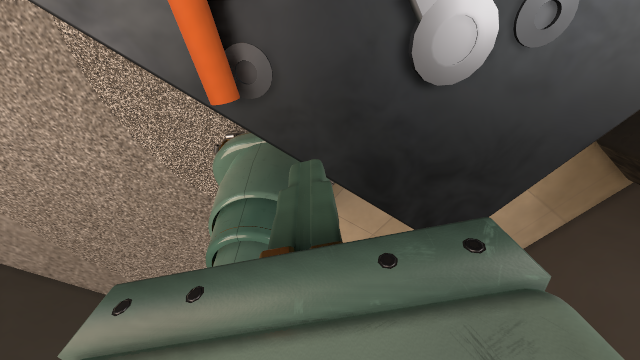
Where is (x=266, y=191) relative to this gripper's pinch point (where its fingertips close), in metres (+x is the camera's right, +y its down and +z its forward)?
(-0.134, 0.034, 0.469)

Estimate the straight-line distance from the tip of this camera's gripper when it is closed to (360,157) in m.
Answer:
0.121

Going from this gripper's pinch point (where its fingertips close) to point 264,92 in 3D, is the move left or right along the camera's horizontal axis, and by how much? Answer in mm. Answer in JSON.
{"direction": "left", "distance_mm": 45}

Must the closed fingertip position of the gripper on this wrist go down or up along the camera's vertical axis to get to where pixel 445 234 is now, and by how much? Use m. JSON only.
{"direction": "down", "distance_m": 0.018}

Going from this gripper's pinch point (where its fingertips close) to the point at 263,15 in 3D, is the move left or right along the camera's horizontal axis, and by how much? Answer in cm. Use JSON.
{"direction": "left", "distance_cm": 3.9}

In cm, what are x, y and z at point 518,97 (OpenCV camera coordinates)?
(19.2, -8.0, 22.7)

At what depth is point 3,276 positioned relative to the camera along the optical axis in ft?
4.942

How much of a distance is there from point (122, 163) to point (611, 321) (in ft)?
7.985

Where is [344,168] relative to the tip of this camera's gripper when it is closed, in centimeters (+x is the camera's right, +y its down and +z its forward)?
(3.5, -0.9, 11.5)

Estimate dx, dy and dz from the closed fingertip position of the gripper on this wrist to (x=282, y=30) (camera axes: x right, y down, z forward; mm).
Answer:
(-24, -121, 44)

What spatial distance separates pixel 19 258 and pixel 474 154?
2.512 meters

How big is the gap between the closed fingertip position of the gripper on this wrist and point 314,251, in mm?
91

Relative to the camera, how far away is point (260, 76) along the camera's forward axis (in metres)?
0.211

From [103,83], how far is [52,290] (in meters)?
1.599

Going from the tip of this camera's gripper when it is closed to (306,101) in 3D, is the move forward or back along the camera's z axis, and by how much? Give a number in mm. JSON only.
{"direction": "forward", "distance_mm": 75}

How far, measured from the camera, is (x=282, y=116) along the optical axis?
23.5cm

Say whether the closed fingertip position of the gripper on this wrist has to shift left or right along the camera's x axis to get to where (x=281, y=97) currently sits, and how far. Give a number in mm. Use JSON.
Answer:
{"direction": "left", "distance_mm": 30}

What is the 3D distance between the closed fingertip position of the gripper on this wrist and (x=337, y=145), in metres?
0.108

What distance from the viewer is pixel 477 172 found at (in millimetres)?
272

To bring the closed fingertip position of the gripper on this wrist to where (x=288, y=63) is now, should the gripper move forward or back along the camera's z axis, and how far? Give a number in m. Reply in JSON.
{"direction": "forward", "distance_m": 0.057}
